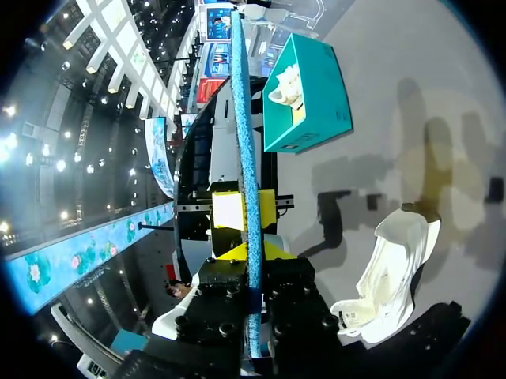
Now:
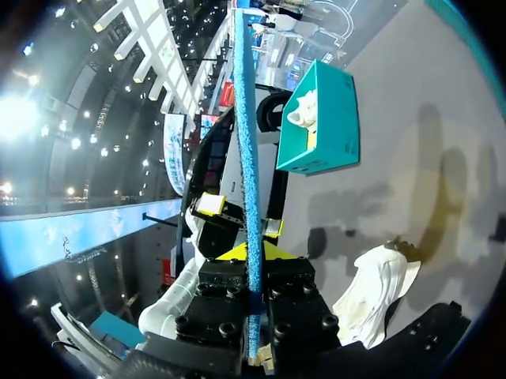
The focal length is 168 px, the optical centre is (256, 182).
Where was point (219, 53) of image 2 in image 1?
[191, 51]
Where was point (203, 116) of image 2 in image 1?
[182, 116]
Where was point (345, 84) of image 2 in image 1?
[326, 54]
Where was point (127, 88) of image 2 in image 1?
[103, 101]
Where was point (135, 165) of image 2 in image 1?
[122, 176]
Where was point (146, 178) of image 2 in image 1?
[135, 187]
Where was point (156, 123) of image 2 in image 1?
[136, 131]
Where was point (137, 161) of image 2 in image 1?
[123, 172]
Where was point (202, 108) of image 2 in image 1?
[180, 108]
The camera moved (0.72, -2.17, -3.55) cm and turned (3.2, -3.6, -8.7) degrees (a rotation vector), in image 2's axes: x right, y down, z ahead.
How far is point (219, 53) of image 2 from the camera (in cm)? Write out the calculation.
Match in image 1: (191, 51)
Lens distortion: too large to triangulate
Estimated depth: about 664.8 cm
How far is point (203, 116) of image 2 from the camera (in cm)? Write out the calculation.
Match in image 1: (182, 116)
Lens distortion: too large to triangulate
Estimated depth: about 691.5 cm
